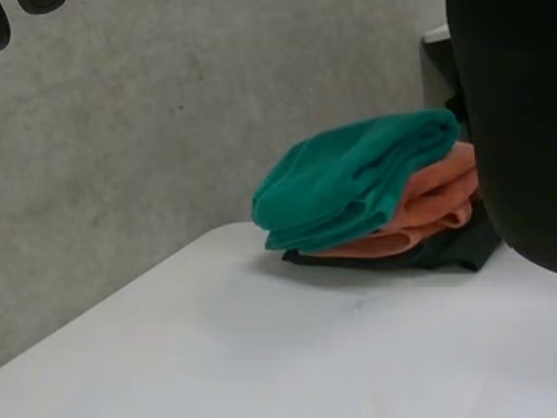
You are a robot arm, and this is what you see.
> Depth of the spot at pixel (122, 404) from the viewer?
About 56.9 cm from the camera.
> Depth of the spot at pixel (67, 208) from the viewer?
About 81.1 cm from the camera.
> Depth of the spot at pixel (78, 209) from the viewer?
About 82.5 cm from the camera.
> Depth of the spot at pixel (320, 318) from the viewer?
About 63.1 cm from the camera.
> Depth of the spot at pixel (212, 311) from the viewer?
About 71.7 cm from the camera.
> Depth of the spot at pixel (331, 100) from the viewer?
About 136.1 cm from the camera.
